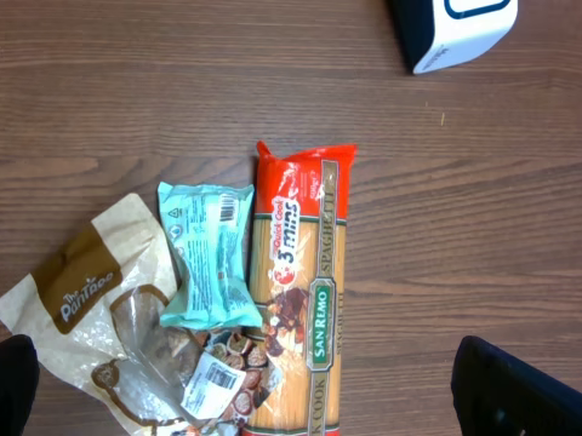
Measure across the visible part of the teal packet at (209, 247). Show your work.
Physical size ≈ 12.3 cm
Edges: (208, 186), (211, 329)
Size in the image = √((211 - 208)² + (329 - 186)²) = 143 px
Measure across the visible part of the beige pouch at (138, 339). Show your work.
Physical size ≈ 15.6 cm
Edges: (61, 248), (183, 393)
Size in the image = √((183 - 61)² + (393 - 248)²) = 189 px
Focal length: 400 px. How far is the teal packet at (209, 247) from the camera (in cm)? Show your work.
Distance from the camera = focal length · physical size / size in the image = 400 · 12.3 / 143 = 34.4 cm
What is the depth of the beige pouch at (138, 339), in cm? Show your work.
Distance from the camera = focal length · physical size / size in the image = 400 · 15.6 / 189 = 33.0 cm
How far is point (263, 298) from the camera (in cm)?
33.4
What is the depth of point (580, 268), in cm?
42.1
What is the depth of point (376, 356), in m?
0.38
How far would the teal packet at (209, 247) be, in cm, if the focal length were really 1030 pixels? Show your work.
Distance from the camera = focal length · physical size / size in the image = 1030 · 12.3 / 143 = 88.6 cm
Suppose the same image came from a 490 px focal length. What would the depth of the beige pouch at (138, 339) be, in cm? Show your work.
Distance from the camera = focal length · physical size / size in the image = 490 · 15.6 / 189 = 40.4 cm
